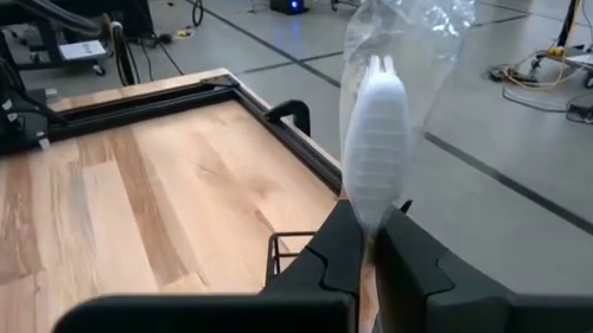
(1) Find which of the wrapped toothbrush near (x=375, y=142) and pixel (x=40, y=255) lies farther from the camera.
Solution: Pixel (x=40, y=255) is more distant.
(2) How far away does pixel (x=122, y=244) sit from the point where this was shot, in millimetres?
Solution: Around 438 millimetres.
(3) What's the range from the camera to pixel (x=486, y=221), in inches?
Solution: I'd say 65.2 inches.
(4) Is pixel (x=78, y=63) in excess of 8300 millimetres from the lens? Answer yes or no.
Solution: no
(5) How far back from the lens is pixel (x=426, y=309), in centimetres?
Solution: The camera is 5.7 centimetres from pixel (x=426, y=309).
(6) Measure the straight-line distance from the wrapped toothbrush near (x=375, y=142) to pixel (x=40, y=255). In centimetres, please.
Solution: ~46.2 centimetres
